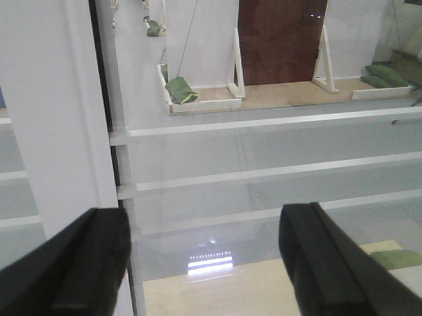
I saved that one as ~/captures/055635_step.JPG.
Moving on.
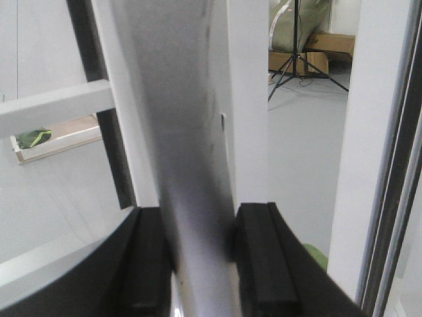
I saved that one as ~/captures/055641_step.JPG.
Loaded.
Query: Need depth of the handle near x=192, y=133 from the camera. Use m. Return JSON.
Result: {"result_m": 0.086}
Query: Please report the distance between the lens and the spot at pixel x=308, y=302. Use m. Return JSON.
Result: {"result_m": 0.067}
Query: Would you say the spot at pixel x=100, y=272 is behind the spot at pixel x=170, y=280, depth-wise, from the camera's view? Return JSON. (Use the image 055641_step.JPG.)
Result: {"result": false}
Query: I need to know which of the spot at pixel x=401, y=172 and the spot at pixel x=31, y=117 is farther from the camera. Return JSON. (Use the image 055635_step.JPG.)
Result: {"result": "spot at pixel x=401, y=172"}
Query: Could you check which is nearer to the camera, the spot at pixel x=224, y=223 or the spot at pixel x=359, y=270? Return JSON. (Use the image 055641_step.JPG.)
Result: {"result": "spot at pixel x=224, y=223"}
